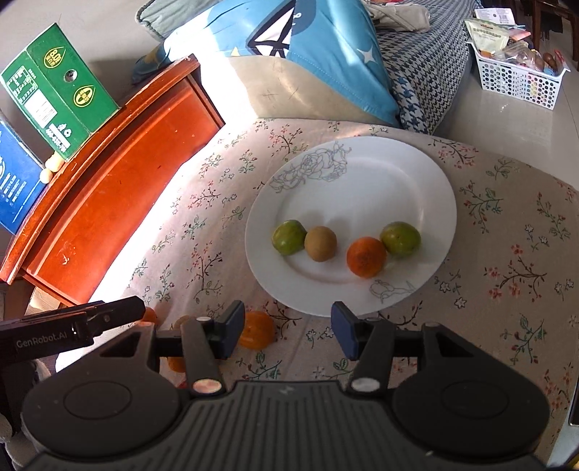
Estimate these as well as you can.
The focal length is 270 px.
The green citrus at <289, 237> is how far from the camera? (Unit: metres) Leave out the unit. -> 0.235
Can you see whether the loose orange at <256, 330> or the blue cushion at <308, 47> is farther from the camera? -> blue cushion
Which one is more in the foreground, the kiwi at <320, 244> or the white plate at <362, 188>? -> kiwi
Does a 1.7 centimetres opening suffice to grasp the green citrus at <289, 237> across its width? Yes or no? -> No
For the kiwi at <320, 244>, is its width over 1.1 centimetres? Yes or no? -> Yes
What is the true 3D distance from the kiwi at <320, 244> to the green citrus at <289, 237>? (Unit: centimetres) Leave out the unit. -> 3.0
